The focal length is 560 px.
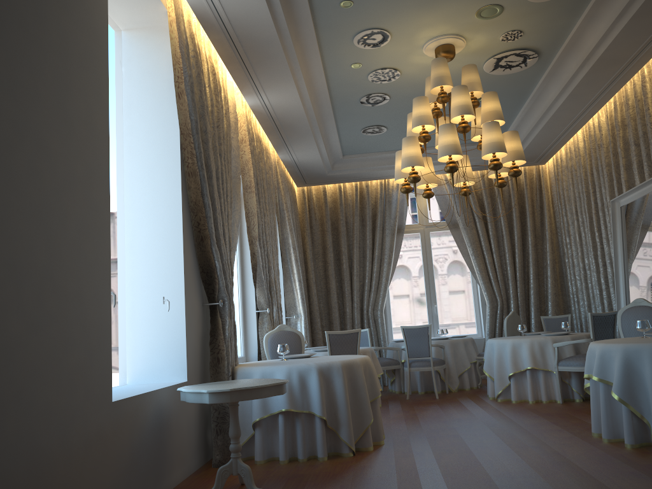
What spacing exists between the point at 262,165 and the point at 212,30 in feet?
9.34

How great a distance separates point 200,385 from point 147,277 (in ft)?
3.95

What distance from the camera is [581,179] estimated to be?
31.6 ft

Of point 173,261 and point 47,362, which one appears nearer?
point 47,362

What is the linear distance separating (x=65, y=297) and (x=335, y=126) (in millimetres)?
6429

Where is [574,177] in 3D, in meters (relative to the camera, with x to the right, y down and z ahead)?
(4.35, -1.18, 9.91)

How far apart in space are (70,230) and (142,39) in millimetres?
2878

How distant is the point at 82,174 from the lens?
3337 millimetres

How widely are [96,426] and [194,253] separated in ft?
7.41

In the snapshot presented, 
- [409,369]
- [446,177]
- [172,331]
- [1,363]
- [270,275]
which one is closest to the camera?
[1,363]

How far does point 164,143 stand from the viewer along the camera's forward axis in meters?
5.16

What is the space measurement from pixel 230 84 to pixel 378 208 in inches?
197

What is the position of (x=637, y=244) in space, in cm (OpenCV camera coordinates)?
(396, 0, 717)

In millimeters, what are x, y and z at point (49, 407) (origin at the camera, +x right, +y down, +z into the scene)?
(-1382, 813, 2820)

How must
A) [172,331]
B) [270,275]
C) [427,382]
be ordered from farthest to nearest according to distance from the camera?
[427,382] > [270,275] > [172,331]

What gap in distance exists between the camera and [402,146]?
614cm

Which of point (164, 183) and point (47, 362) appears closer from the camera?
point (47, 362)

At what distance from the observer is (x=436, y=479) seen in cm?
405

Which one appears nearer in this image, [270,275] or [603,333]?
[603,333]

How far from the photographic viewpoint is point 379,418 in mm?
5452

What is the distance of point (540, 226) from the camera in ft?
36.7

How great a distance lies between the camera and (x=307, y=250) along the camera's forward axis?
11.3 meters

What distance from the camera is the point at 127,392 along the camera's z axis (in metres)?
4.08
